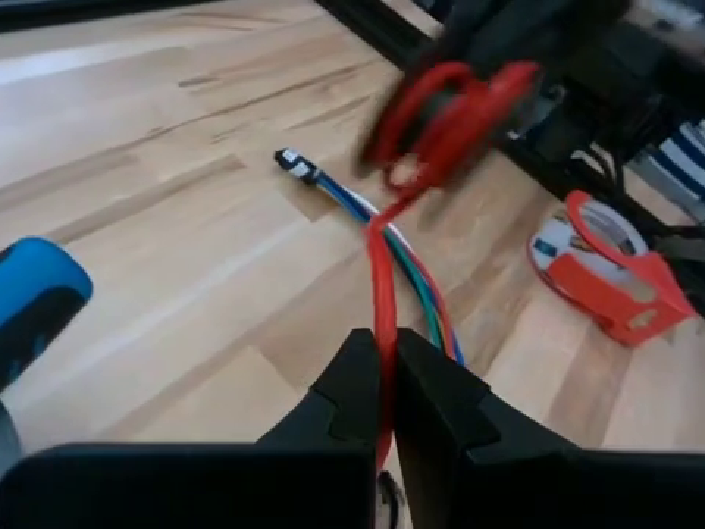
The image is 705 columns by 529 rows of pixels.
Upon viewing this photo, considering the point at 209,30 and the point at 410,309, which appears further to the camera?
the point at 209,30

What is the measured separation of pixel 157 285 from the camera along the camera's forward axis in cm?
28.5

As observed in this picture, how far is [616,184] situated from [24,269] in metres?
0.564

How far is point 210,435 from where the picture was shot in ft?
0.810

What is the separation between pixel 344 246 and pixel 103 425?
203mm

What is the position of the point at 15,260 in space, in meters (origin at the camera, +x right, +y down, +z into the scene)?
(-0.111, -0.001, 0.149)

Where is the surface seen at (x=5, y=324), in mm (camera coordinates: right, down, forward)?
(-107, 18, 140)

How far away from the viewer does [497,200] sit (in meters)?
0.486

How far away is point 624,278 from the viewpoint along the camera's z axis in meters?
0.396

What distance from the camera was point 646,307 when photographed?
39.6 cm

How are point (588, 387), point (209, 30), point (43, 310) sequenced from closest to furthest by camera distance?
1. point (43, 310)
2. point (588, 387)
3. point (209, 30)

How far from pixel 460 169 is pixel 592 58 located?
37.1 cm

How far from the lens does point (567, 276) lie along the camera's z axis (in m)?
0.411

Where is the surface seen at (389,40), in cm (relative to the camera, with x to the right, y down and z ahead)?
(4.4, -26.9, 57.6)

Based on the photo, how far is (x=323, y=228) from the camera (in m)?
0.368

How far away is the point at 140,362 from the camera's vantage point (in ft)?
0.833

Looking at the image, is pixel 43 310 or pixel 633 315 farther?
pixel 633 315

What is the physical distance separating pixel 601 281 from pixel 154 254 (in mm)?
344

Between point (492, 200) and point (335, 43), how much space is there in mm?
258

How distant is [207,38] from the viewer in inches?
18.01

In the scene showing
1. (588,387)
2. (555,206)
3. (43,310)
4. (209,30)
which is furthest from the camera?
(555,206)

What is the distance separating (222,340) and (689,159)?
3227 millimetres

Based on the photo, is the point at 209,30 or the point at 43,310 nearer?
the point at 43,310
